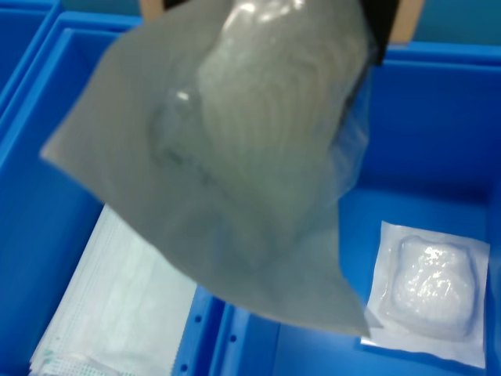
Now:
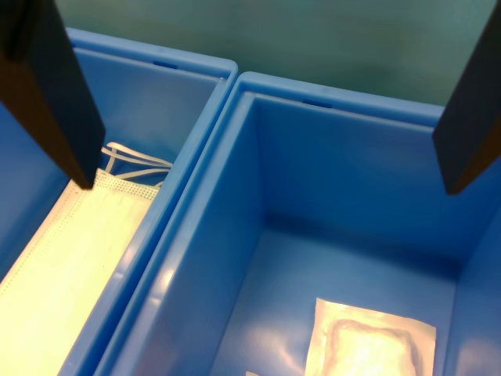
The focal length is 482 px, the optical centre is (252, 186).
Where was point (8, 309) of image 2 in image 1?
[93, 280]
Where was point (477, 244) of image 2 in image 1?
out of view
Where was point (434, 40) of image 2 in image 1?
out of view
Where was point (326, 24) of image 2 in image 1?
out of view
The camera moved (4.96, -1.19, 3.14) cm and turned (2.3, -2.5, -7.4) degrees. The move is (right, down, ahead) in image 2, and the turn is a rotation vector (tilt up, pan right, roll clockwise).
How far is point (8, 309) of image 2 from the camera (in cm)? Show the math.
Match in image 1: (93, 280)
Lens distortion: small
Without the rotation = (93, 280) rotated by (-2.3, 2.5, 7.4) degrees = (103, 279)
Parallax in x = 103 - 8 = 95 px
Pixels from centre = 103 - 252 = -149 px
Depth = (focal length × move right - pixels from centre × move ahead) / parallax = (482 × 4.96 - (-149) × 3.14) / 95 = (2390.72 - (-467.86)) / 95 = 2858.58 / 95 = 30.1 cm
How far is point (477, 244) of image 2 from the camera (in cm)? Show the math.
Match in image 1: out of view, so can't triangulate
Estimated depth ≈ 29.4 cm
